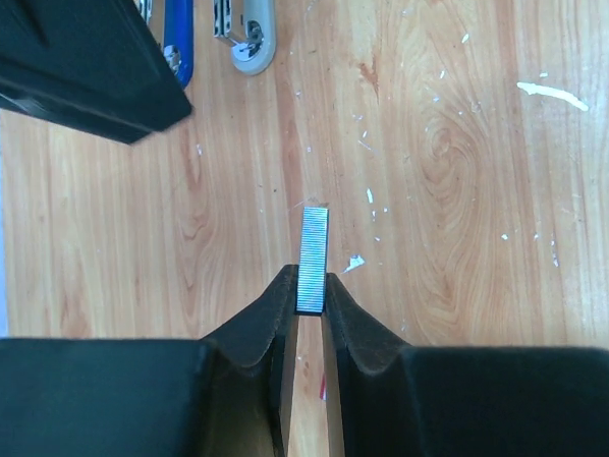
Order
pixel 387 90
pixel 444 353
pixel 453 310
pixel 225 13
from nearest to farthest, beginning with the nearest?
pixel 444 353 < pixel 453 310 < pixel 387 90 < pixel 225 13

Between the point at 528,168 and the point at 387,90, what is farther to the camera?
the point at 387,90

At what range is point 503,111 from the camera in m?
0.203

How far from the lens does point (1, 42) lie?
0.086 meters

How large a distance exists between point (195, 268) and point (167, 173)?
0.086m

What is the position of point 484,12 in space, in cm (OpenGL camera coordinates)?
(9.6, 11.5, -20.8)

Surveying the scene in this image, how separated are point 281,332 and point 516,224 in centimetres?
16.1

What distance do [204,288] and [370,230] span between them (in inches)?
5.83

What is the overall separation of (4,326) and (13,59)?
53.6cm

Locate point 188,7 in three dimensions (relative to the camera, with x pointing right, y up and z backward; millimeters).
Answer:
(-94, 179, -321)

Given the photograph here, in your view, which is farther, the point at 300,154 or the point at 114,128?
the point at 300,154

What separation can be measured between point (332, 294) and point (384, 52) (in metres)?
0.180

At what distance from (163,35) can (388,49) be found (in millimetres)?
190

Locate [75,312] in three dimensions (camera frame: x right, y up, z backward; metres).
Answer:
(-0.238, -0.088, -0.415)

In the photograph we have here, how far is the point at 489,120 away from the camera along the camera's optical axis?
0.679 feet

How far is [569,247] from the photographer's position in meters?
0.187

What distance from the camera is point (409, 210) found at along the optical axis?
22.9cm

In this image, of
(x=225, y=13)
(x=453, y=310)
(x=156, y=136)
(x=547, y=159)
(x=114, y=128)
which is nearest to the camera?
(x=114, y=128)

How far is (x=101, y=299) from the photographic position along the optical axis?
391 mm

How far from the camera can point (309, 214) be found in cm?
11.9

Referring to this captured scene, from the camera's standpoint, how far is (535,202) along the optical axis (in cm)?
19.5

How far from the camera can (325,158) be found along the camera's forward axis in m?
0.259

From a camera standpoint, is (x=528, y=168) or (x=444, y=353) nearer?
(x=444, y=353)
